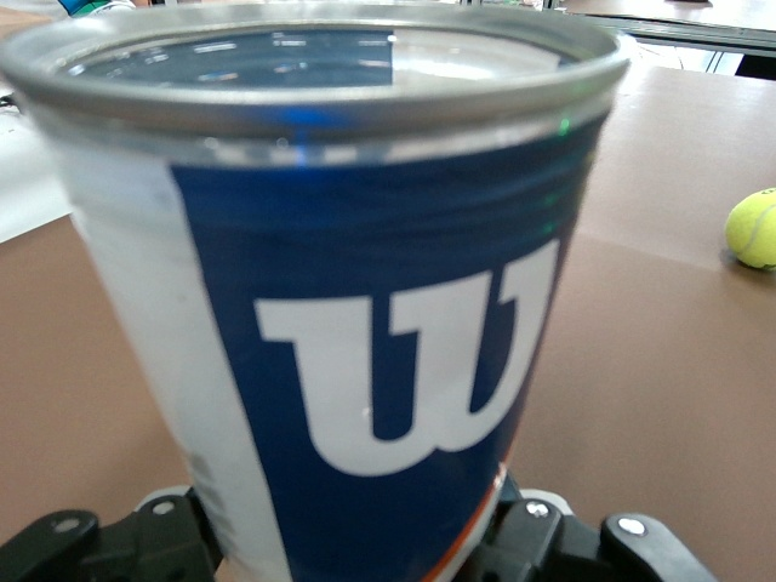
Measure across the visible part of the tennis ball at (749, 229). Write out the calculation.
Physical span ≈ 5.8 cm
Edges: (749, 195), (749, 267)
Apparent span = 267 − 195 = 72 px
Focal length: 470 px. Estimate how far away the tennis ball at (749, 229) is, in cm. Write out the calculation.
Depth = focal length × physical span ÷ apparent span = 470 × 5.8 ÷ 72 = 37.9 cm
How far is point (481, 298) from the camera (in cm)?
6.8
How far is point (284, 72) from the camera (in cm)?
12.0
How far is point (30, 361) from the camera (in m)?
0.296
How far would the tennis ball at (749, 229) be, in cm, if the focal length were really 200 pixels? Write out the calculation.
Depth = focal length × physical span ÷ apparent span = 200 × 5.8 ÷ 72 = 16.1 cm
